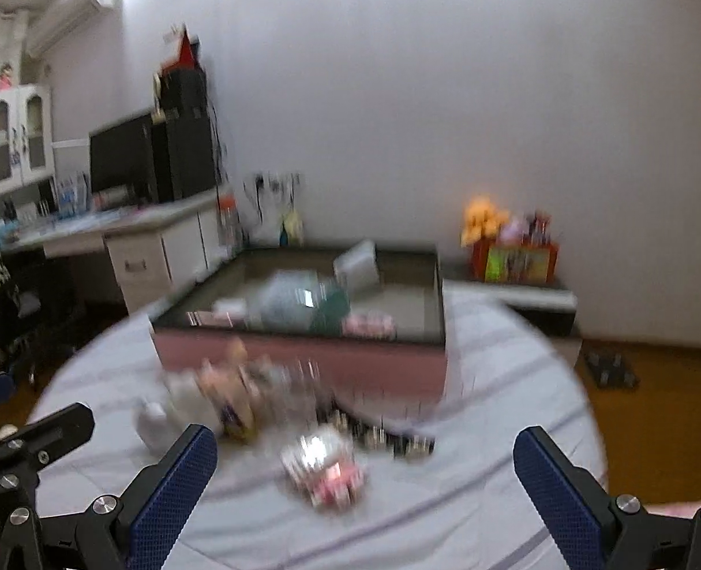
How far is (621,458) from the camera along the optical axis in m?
0.864

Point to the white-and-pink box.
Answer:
[324,473]

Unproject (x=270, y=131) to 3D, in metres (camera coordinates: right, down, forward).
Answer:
(-0.347, -0.677, 1.430)

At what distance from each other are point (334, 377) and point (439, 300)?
124 mm

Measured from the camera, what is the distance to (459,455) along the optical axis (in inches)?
8.54

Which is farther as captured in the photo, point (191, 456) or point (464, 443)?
point (464, 443)

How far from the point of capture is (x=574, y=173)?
4.072ft

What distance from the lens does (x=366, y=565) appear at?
0.146 m

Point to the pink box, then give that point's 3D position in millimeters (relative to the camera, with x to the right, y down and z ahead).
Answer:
[301,355], at (-40, 57, 285)

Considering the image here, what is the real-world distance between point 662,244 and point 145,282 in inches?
90.07

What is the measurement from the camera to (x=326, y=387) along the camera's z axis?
292mm

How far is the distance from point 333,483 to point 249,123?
1565 millimetres

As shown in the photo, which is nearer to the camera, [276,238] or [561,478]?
[561,478]

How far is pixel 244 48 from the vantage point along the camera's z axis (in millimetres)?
1293

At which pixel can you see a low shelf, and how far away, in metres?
(520, 291), 1.197 metres

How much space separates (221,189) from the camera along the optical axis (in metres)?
1.505

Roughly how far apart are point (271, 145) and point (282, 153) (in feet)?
0.211

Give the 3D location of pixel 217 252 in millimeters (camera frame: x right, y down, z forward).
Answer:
(-574, -149, 1463)

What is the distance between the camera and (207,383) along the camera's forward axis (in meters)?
0.222

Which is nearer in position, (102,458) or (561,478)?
(561,478)
